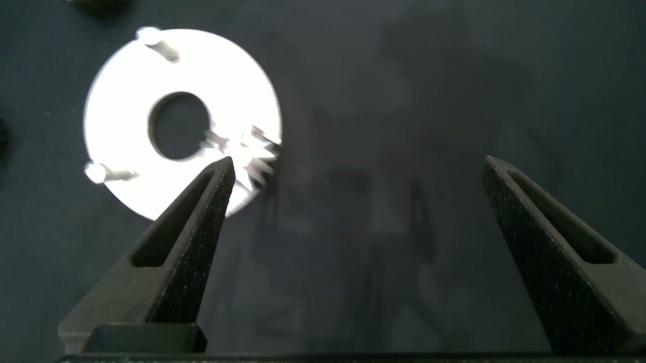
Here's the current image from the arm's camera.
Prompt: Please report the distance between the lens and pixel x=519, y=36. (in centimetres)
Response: Maybe 22.9 centimetres.

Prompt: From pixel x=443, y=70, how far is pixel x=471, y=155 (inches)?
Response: Roughly 2.5 inches in a straight line.

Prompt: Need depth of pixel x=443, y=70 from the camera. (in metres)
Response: 0.231 metres from the camera.

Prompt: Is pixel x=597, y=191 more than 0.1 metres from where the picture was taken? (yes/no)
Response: yes

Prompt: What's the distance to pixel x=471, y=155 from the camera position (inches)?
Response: It's about 9.1 inches away.

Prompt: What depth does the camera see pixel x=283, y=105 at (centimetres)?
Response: Depth: 23.5 centimetres.

